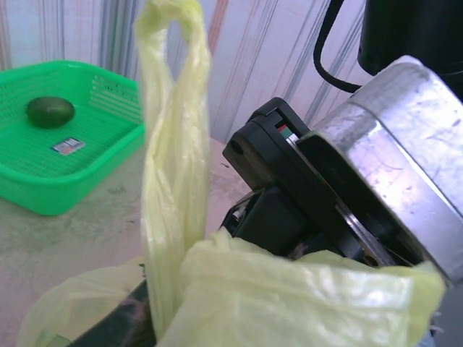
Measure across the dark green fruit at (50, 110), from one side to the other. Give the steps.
Real size ≈ 5.9 cm
Opposite edges: (50, 97), (50, 128)
Size in pixels = 128 - 97 = 31 px
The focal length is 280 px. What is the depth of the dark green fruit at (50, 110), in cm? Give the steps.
Distance from the camera = focal length · real size / size in pixels = 280 · 5.9 / 31 = 53.3 cm
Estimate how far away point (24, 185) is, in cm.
32.8
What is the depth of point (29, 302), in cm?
30.6
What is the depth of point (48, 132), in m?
0.53
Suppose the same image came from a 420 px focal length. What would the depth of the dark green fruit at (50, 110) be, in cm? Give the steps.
Distance from the camera = focal length · real size / size in pixels = 420 · 5.9 / 31 = 79.9 cm
